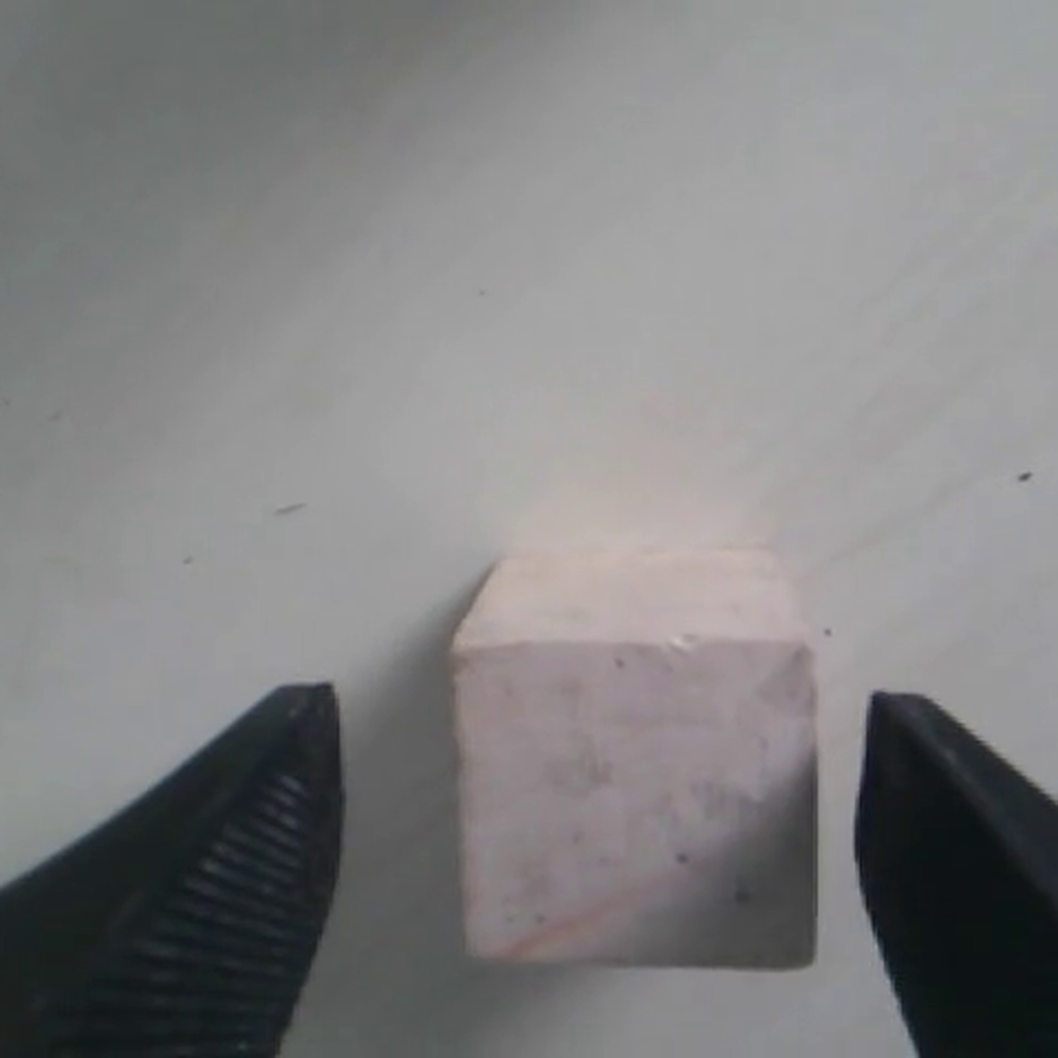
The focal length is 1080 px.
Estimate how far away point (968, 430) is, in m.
0.147
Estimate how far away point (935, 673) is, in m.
0.154
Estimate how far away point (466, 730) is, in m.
0.119
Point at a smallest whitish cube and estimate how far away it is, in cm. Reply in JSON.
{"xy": [638, 772], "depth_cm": 11.8}
